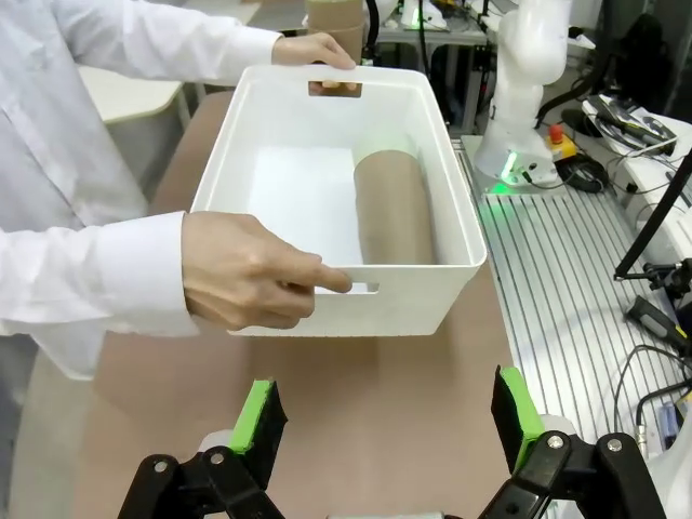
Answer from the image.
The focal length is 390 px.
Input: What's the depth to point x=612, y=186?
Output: 90.7 cm
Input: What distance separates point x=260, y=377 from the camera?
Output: 48.8 cm
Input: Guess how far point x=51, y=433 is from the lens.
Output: 124.9 cm
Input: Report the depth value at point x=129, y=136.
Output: 183.4 cm
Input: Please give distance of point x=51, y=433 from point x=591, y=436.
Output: 190.5 cm
